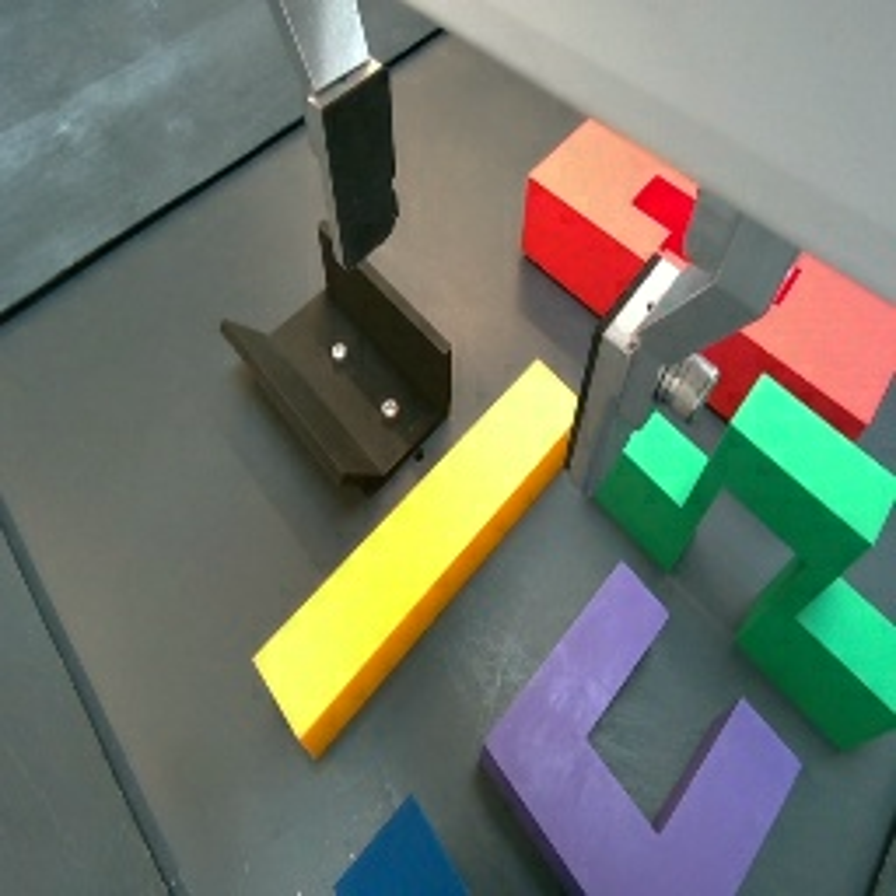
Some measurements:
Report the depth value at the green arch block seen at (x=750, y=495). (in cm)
Approximately 23.8cm.
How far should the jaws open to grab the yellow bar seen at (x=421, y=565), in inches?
roughly 2.0in
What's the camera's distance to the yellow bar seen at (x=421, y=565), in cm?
Depth: 27.0cm.
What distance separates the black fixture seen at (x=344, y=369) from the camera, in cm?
Maybe 36.2cm.
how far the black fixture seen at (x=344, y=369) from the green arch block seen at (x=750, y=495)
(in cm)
~24.1cm
